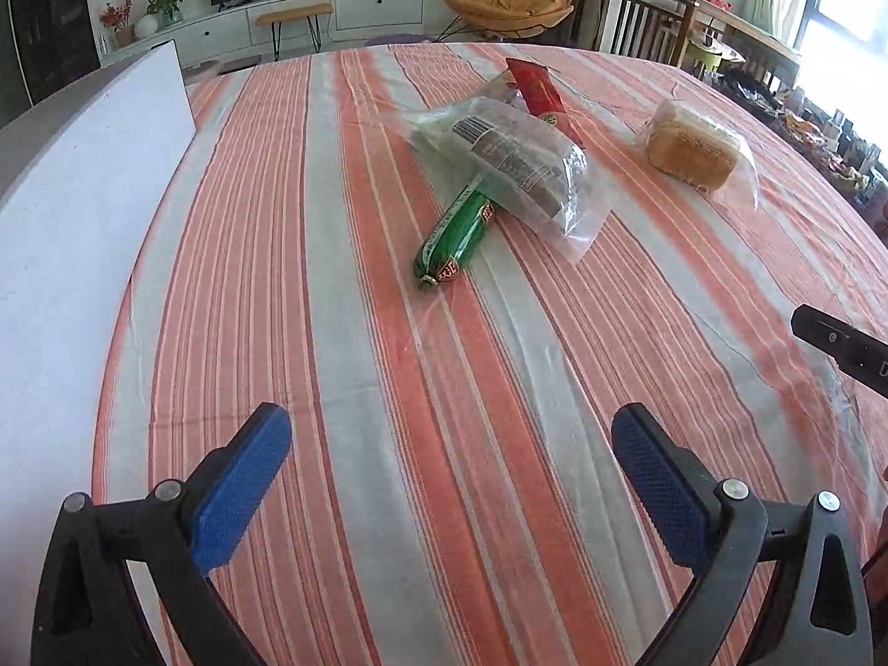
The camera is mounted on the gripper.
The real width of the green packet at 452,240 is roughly 2.1cm.
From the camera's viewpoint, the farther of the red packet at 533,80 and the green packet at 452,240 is the red packet.
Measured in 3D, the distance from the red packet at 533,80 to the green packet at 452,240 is 22.3cm.
